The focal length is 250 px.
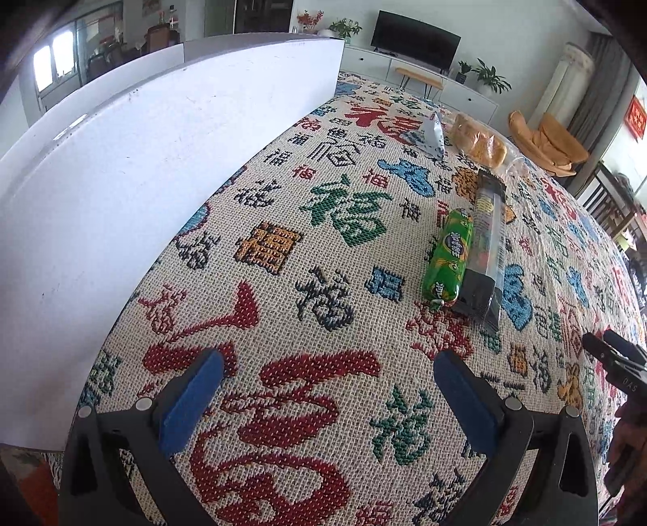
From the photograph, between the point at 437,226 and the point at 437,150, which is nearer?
the point at 437,226

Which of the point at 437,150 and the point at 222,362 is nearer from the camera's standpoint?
the point at 222,362

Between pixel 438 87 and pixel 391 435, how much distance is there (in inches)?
103.28

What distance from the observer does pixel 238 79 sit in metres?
0.117

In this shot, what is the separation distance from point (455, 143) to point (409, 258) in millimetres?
249

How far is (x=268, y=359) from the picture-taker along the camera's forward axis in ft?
0.375

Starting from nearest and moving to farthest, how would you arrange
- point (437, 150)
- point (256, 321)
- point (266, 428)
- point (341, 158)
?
point (266, 428) < point (256, 321) < point (341, 158) < point (437, 150)

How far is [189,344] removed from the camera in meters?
0.110

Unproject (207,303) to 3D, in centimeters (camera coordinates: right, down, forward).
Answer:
(-6.5, 1.3, 12.4)

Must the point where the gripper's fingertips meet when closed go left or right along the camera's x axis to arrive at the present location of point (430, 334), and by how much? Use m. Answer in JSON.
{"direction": "right", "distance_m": 0.061}

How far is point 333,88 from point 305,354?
1.143ft

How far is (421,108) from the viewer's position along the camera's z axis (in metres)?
0.360

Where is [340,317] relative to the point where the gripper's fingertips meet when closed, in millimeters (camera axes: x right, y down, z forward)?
(8, -14, 1)

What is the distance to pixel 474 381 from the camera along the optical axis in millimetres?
75

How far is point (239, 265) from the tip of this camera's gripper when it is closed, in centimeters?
6.6

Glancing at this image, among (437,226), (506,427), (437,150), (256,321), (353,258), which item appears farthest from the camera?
(437,150)

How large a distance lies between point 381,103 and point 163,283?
0.404m

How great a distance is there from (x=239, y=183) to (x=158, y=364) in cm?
14.0

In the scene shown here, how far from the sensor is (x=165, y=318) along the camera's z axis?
0.374 feet

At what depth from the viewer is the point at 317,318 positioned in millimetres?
130

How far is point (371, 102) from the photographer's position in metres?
0.326

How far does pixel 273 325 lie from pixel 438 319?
0.097m

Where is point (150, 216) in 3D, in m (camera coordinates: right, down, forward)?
(-0.099, -0.035, 0.111)

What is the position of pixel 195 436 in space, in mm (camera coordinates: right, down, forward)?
(-62, 74, 88)

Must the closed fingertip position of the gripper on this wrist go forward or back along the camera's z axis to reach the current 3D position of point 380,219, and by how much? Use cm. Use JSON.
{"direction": "forward", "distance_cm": 4.4}

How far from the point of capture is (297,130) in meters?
0.230

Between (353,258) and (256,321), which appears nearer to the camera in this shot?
(256,321)
